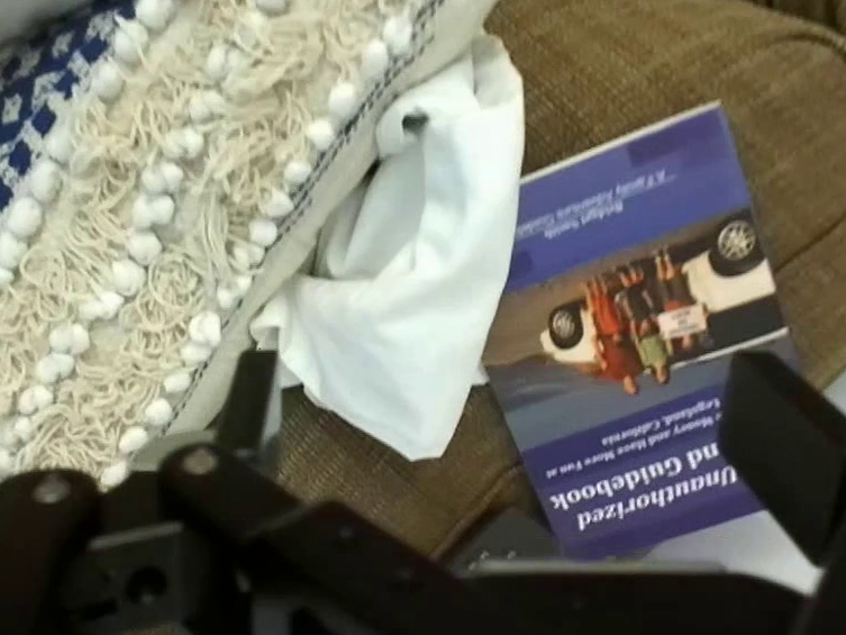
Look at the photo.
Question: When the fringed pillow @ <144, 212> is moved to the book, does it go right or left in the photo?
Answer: Right.

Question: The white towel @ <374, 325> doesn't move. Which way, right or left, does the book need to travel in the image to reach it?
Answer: Left.

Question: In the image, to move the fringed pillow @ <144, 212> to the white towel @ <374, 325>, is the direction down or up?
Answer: Down.

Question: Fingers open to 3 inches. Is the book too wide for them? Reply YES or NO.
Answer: YES.

